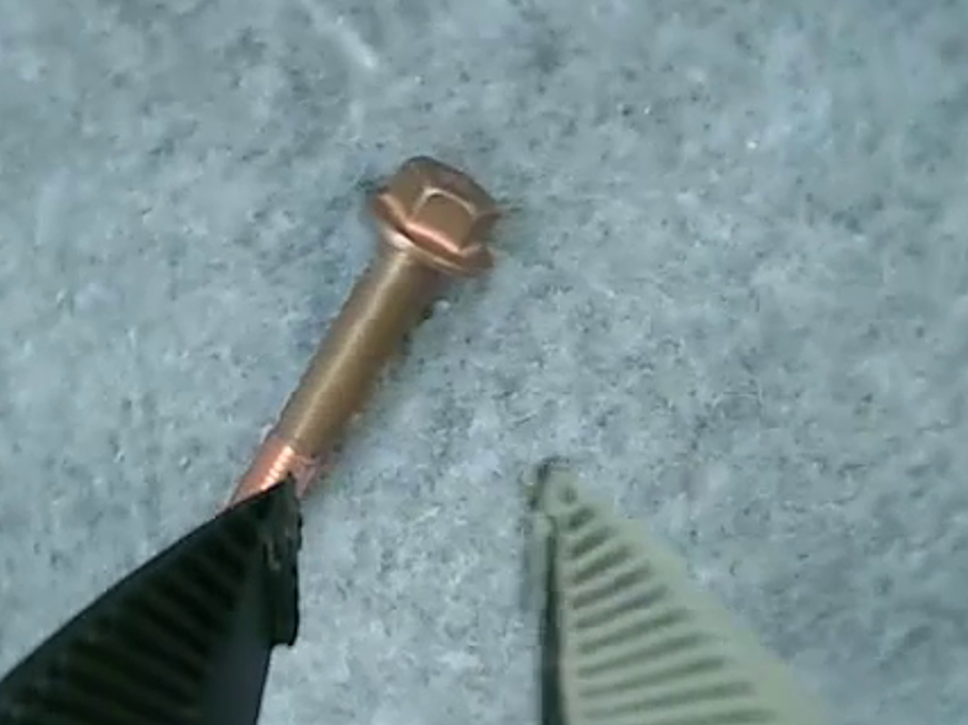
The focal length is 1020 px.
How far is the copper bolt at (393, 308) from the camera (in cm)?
16.9
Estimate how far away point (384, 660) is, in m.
0.189
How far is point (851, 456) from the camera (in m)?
0.178
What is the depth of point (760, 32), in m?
0.148
